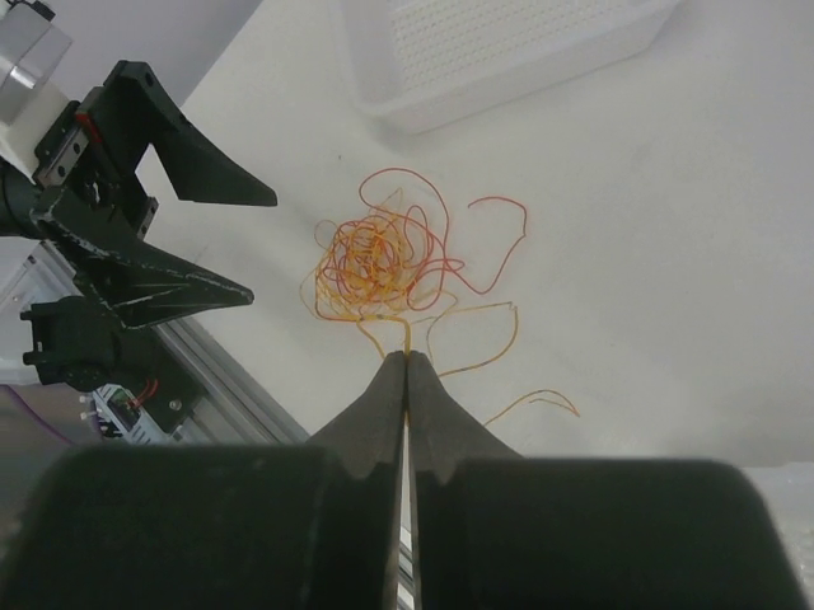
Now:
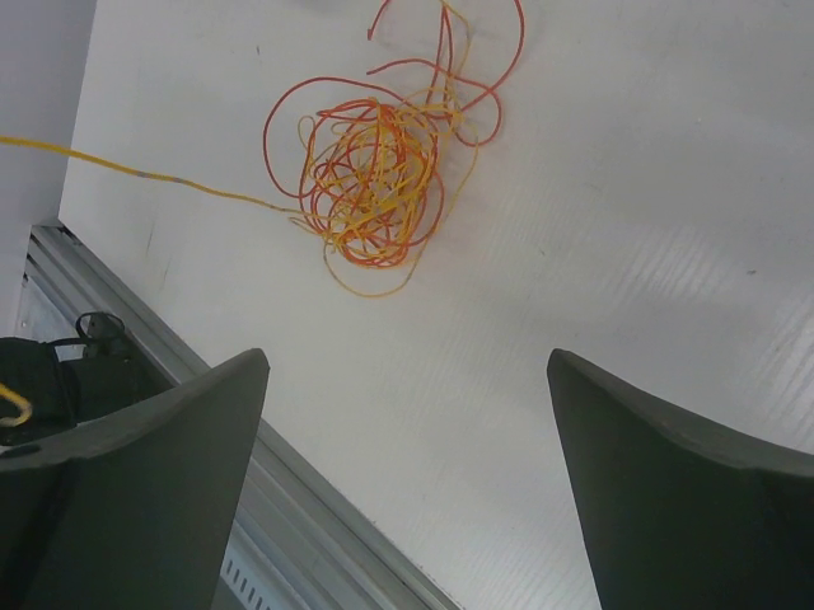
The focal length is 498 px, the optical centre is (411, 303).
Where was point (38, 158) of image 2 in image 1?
hidden
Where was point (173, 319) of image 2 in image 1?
[207, 318]
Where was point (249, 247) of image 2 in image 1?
[299, 278]
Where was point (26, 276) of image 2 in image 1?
[33, 260]
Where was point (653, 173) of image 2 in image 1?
[573, 289]
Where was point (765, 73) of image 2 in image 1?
[627, 255]
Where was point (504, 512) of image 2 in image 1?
hidden
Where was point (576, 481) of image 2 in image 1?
on the gripper
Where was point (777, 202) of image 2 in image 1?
[627, 315]
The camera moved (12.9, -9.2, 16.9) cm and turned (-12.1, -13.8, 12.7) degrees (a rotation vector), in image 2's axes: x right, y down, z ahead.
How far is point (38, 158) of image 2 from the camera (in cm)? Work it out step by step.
Match in image 1: hidden, so can't triangulate
Depth by eye ≈ 63.4 cm
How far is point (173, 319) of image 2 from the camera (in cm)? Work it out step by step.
Match in image 1: (207, 318)
Lens distortion: small
Corrected for the turn = (207, 318) rotated by (12.1, 13.8, -12.7) degrees = (332, 244)
Disparity in x = 332 - 173 = 159 px
Pixels from centre = 332 - 411 = -79 px
Depth = (focal length · move right - pixels from centre · move ahead) / disparity = (498 · 12.9 - (-79) · 16.9) / 159 = (6424.2 - (-1335.1)) / 159 = 7759.3 / 159 = 48.8 cm
